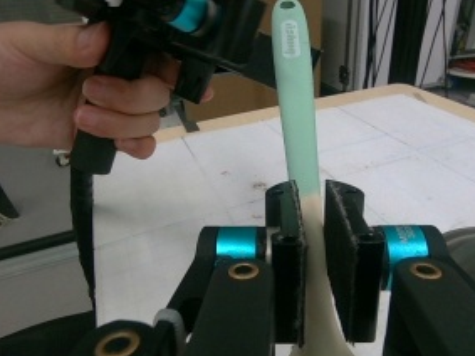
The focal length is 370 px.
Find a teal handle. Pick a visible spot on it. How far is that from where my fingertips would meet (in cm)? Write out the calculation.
Where the fingertips would meet: at (302, 220), depth ≈ 11.2 cm
Teal handle: at (289, 27), depth ≈ 12.3 cm
Forward = object depth - fingertip depth = 12.3 - 11.2 = 1.1 cm
Right of the fingertips ≈ -0.3 cm
Down from the fingertips ≈ -6.4 cm
Distance = √(forward² + right² + down²) = √(1.1² + (-0.3)² + (-6.4)²) = 6.5 cm
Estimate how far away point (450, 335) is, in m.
0.051
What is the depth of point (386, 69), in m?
1.508
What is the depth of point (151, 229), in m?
0.341
